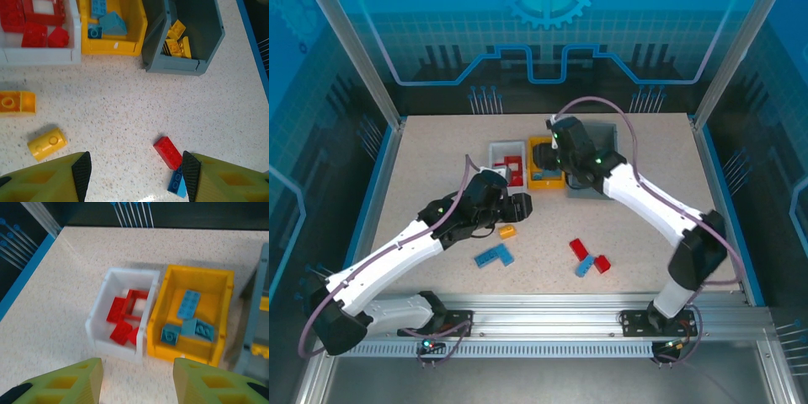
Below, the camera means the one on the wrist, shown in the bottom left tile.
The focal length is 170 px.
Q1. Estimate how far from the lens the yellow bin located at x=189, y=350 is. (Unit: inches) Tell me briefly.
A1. Along the camera's viewing axis, the yellow bin located at x=189, y=350 is 12.6 inches out.

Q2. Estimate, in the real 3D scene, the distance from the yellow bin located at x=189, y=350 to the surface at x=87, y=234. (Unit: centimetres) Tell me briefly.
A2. Straight-line distance, the yellow bin located at x=189, y=350 to the surface at x=87, y=234: 51.1 centimetres.

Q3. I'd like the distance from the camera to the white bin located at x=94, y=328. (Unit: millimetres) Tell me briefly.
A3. From the lens, the white bin located at x=94, y=328 is about 340 millimetres away.

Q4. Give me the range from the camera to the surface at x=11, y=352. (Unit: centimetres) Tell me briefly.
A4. Looking through the camera, the surface at x=11, y=352 is about 44.6 centimetres away.

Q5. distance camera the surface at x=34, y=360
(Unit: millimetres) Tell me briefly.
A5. Measured from the camera, the surface at x=34, y=360 is 413 millimetres away.

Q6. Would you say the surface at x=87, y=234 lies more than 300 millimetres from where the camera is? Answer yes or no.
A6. yes

